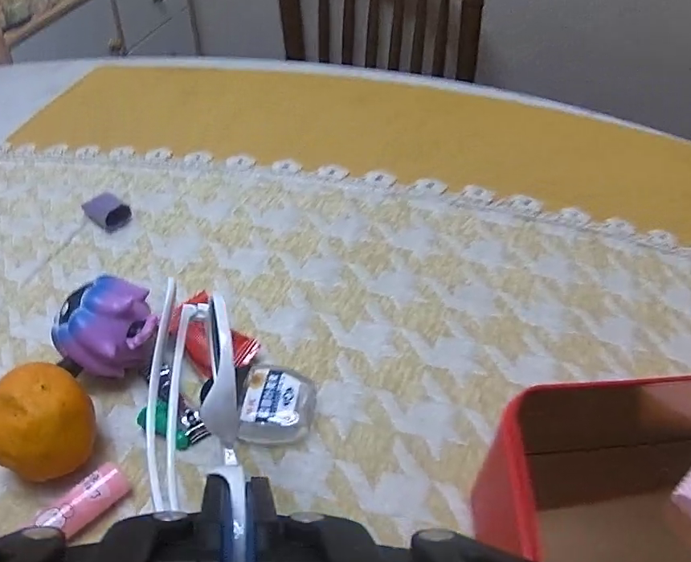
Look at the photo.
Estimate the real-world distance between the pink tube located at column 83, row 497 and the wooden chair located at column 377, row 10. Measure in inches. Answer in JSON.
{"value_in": 43.3}

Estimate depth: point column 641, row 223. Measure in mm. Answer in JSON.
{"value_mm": 399}

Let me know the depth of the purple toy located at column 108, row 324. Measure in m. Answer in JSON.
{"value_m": 0.267}

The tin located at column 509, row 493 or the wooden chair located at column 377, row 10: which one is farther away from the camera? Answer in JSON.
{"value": "wooden chair"}

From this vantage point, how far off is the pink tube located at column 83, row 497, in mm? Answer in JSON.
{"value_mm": 223}

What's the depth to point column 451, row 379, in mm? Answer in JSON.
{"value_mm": 296}

